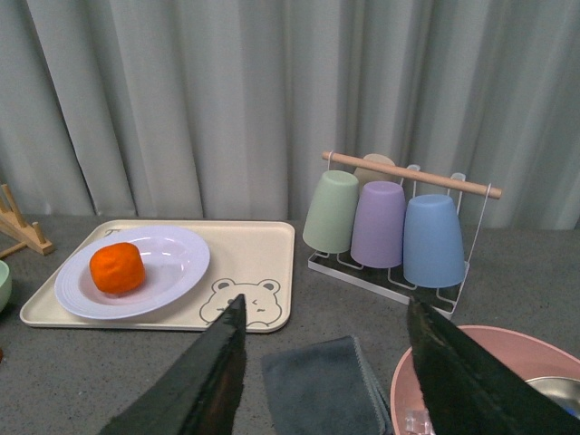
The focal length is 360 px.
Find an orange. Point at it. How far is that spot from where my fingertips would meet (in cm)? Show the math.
Where the fingertips would meet: pixel (318, 303), depth ≈ 10.0 cm
Orange: pixel (118, 269), depth ≈ 50.3 cm
Ahead = object depth − fingertip depth = 50.3 − 10.0 = 40.3 cm
Right of the fingertips ≈ -24.9 cm
Down from the fingertips ≈ 4.4 cm
Distance = √(ahead² + right² + down²) = √(40.3² + (-24.9)² + 4.4²) = 47.6 cm
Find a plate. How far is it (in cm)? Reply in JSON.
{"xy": [174, 253], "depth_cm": 62.6}
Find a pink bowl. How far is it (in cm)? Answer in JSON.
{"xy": [532, 358], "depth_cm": 33.8}
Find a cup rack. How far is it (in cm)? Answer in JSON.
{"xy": [387, 283], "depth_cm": 54.7}
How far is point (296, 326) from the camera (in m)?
0.486
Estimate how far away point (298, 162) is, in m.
0.703
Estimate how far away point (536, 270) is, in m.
0.586
